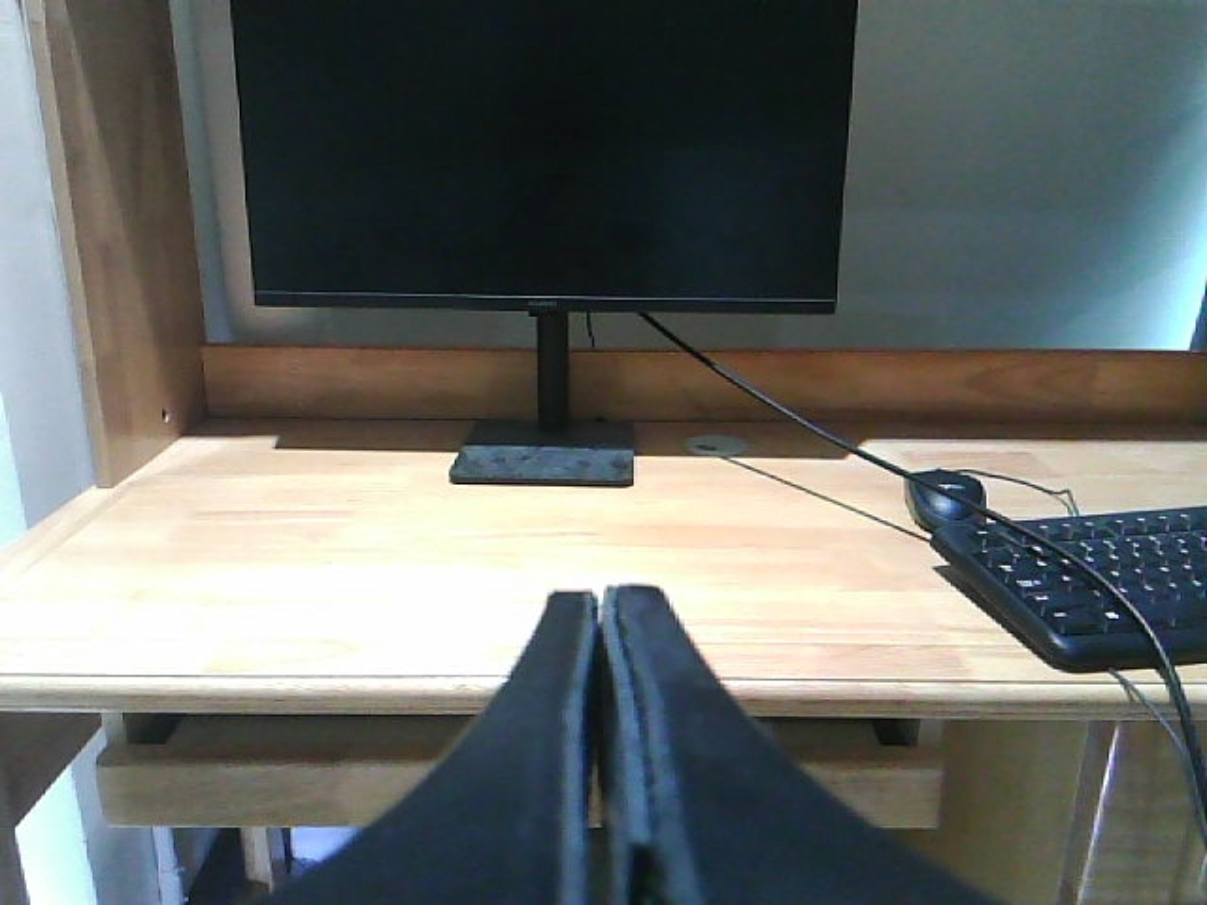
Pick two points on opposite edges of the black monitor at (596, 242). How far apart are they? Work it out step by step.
Real size ≈ 54.7 cm
Edge pixels: (249, 242), (840, 242)
Apparent size = 840 − 249 = 591 px
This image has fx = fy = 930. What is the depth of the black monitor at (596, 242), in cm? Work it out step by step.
Distance = focal length × real size ÷ apparent size = 930 × 54.7 ÷ 591 = 86.1 cm
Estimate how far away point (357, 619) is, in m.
0.62
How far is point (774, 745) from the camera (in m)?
0.08
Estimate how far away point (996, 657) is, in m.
0.59
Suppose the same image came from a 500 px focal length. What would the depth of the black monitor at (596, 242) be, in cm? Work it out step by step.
Distance = focal length × real size ÷ apparent size = 500 × 54.7 ÷ 591 = 46.3 cm
